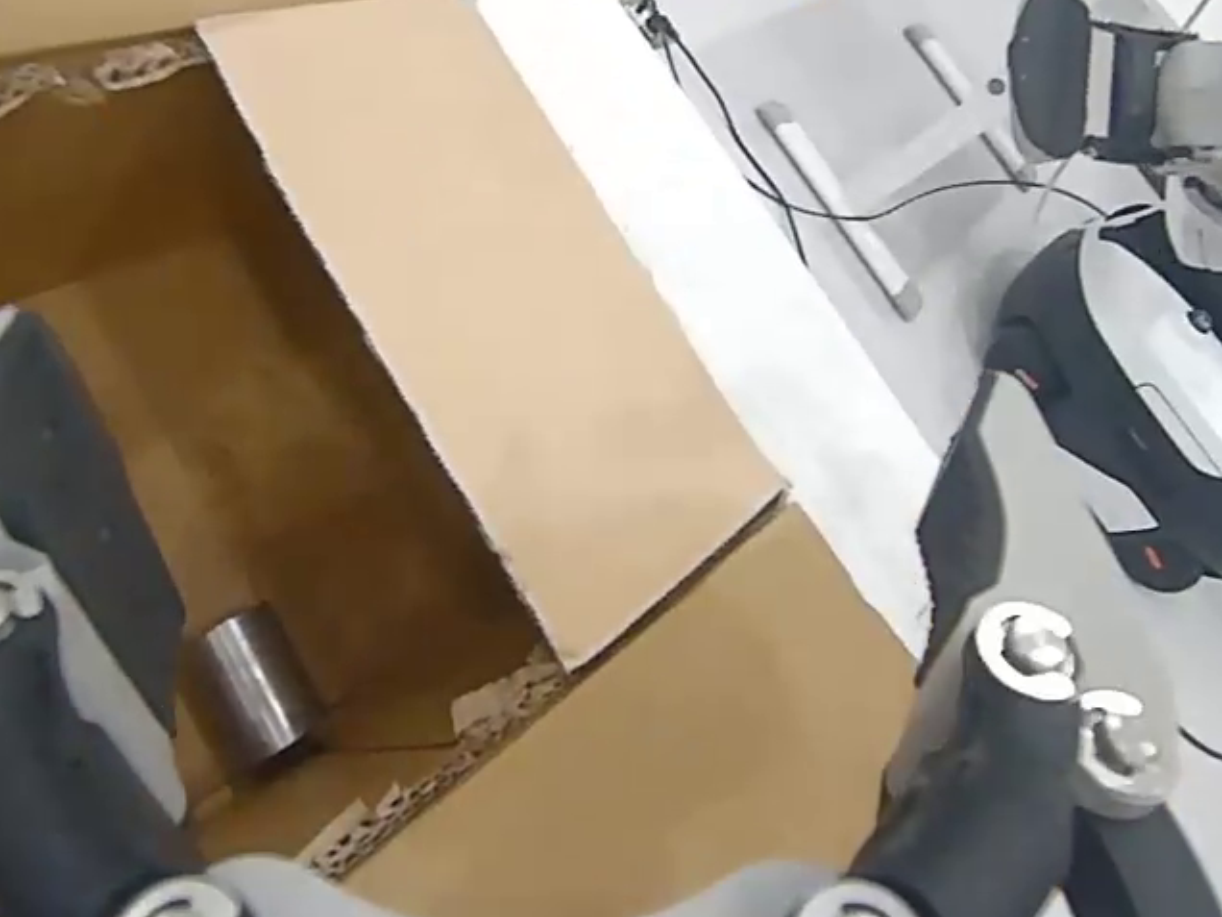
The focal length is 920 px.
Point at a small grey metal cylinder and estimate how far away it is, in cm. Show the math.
Location: (246, 687)
Opposite edges: (195, 719), (302, 666)
Span in pixels = √((302 − 195)² + (719 − 666)²) = 119 px
True span ≈ 4.2 cm
Depth = focal length × true span ÷ span in pixels = 920 × 4.2 ÷ 119 = 32.5 cm
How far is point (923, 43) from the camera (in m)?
2.22
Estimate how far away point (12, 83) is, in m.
0.26
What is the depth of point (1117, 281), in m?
1.61
